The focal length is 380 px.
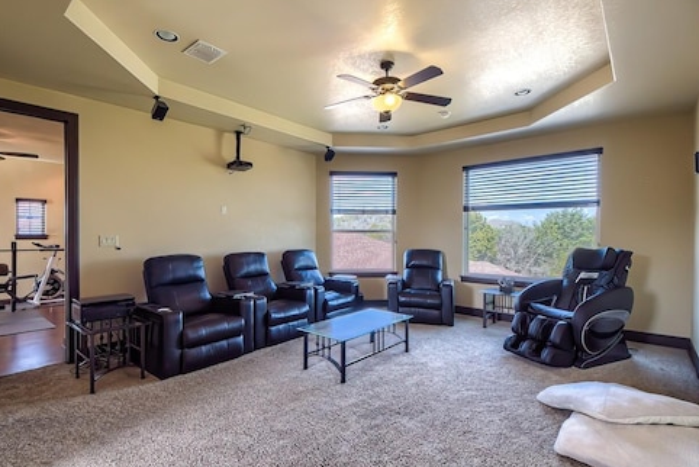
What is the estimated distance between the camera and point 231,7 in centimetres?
262

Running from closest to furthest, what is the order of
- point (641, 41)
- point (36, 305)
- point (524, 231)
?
point (641, 41), point (524, 231), point (36, 305)

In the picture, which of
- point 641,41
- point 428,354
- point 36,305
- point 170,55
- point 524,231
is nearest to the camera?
point 641,41

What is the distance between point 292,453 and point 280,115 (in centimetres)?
405

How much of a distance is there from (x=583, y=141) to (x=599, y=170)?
1.39 ft

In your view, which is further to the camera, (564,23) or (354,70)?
(354,70)

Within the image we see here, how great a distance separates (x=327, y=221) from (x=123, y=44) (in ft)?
12.8

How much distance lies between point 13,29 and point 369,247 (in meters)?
5.05

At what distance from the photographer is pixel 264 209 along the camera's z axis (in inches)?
225

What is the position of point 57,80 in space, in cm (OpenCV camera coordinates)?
(-260, -136, 340)

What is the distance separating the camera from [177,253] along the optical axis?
4.69 meters

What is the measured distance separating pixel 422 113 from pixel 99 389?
4.50m

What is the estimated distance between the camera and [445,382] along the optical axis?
3341 millimetres

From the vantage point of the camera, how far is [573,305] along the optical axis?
14.3 feet

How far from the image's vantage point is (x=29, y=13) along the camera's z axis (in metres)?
2.36

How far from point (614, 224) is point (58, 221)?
9.57 metres

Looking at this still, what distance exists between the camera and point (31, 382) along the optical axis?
10.8 feet

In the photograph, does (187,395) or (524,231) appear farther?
(524,231)

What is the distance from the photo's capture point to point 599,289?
13.6 ft

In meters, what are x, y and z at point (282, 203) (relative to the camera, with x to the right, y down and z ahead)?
(-1.05, -0.47, 5.96)

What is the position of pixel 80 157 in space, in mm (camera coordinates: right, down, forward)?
(-2694, -765, 3832)

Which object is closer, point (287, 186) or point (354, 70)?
point (354, 70)

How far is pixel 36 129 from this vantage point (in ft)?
17.2
